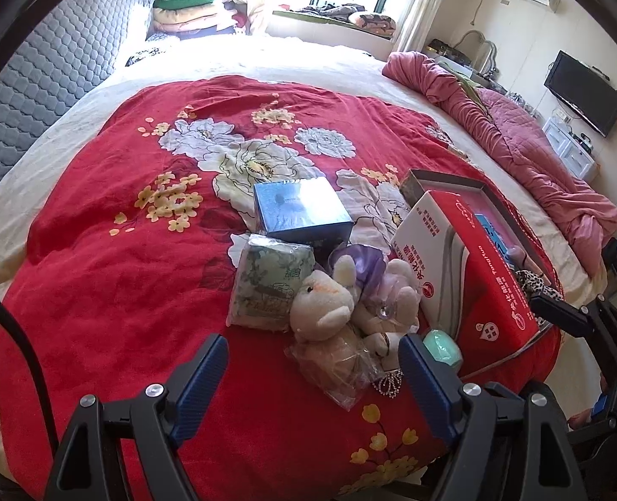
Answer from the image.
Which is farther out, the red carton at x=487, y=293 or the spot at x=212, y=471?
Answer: The red carton at x=487, y=293 is deeper.
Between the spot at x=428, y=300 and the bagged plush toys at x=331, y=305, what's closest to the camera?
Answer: It looks like the bagged plush toys at x=331, y=305 is nearer.
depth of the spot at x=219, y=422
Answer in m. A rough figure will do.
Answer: The spot at x=219, y=422 sits about 0.15 m away.
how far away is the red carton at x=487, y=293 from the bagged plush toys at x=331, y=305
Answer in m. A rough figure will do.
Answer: That's roughly 0.14 m.
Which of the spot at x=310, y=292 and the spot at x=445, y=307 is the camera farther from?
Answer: The spot at x=445, y=307 sits farther back.
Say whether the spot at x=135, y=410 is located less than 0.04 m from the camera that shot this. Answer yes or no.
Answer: no
